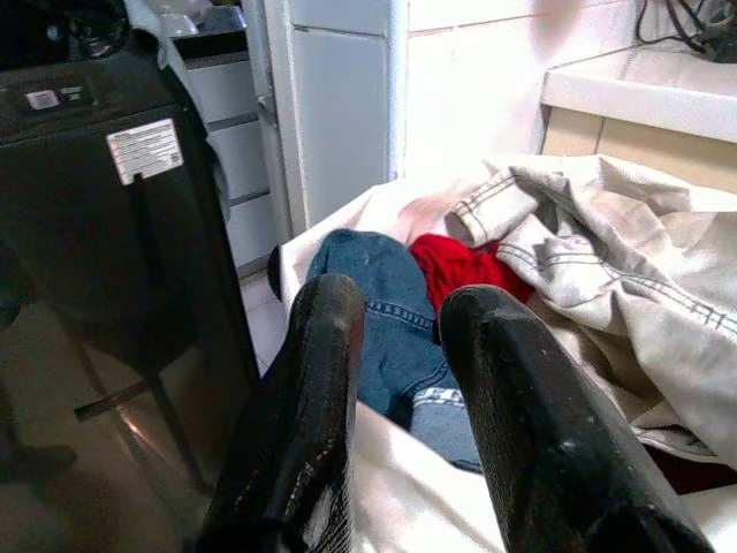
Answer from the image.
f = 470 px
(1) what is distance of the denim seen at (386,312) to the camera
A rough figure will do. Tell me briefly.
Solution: Roughly 0.33 m from the viewpoint.
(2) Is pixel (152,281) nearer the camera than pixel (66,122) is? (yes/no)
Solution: No
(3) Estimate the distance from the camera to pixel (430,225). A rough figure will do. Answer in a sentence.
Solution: The depth is 0.43 m.
